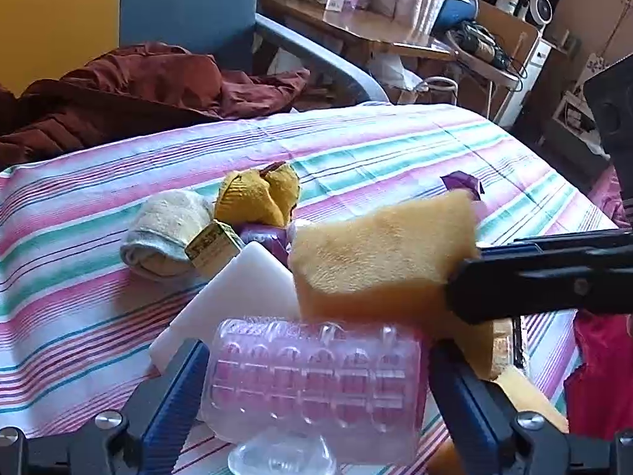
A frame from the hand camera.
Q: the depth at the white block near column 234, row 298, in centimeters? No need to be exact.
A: around 21 cm
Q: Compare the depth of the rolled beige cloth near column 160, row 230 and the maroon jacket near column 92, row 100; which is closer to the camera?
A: the rolled beige cloth
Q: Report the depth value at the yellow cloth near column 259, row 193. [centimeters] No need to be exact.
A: around 29 cm
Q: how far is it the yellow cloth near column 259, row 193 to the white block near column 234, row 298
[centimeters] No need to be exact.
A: around 11 cm
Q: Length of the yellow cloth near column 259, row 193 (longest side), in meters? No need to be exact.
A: around 0.07 m
